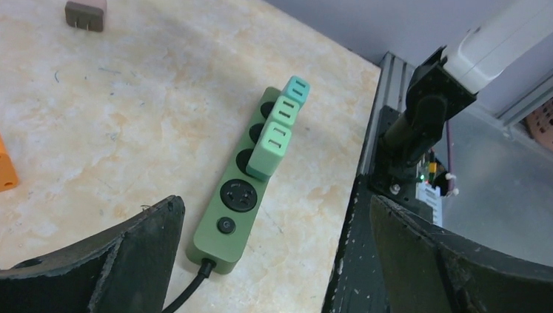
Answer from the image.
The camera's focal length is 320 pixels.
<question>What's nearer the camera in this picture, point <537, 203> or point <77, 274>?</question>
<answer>point <77, 274></answer>
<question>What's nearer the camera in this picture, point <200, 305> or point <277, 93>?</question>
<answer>point <200, 305></answer>
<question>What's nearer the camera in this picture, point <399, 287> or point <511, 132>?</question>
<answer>point <399, 287></answer>
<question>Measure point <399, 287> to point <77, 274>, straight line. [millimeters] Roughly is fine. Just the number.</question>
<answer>100</answer>
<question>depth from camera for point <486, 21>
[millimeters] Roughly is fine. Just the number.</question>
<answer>332</answer>
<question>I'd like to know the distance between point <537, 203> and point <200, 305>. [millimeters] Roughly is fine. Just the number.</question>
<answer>604</answer>
